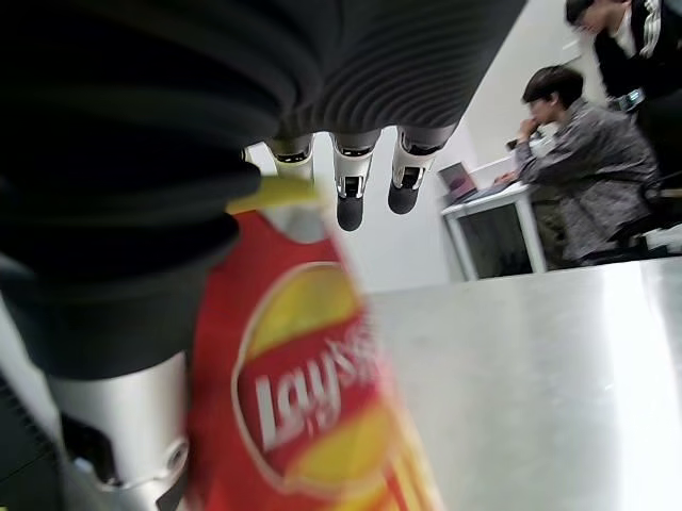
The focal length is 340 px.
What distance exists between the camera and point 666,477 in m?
0.180

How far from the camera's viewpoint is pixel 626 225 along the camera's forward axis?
147.8cm

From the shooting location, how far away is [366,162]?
12.6cm

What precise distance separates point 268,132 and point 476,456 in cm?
26.8

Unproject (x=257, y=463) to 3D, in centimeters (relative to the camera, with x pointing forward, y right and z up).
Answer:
(9.6, -1.9, -5.5)

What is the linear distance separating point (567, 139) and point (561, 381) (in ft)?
5.696

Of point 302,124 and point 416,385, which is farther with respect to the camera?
point 416,385

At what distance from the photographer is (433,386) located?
0.336m

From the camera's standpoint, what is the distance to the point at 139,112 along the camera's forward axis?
4.8 cm

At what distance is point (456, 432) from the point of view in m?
0.271

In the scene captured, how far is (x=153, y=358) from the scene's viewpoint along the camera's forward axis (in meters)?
0.072

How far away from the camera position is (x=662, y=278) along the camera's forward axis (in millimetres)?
360

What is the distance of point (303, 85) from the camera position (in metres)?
0.069

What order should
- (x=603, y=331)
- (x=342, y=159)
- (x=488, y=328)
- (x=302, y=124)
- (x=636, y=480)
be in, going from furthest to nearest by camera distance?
(x=488, y=328) → (x=603, y=331) → (x=636, y=480) → (x=342, y=159) → (x=302, y=124)

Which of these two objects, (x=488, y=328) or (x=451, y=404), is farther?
(x=488, y=328)

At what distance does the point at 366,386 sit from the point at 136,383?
65mm

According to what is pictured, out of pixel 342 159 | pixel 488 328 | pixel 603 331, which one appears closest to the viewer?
pixel 342 159

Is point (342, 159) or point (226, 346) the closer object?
point (226, 346)

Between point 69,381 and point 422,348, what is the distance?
0.395 meters

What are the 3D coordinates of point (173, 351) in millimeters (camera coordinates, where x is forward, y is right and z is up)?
(75, -33, -18)

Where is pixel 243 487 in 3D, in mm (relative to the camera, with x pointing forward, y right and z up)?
(95, -22, -61)

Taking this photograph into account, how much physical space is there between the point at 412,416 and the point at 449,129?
0.902 feet
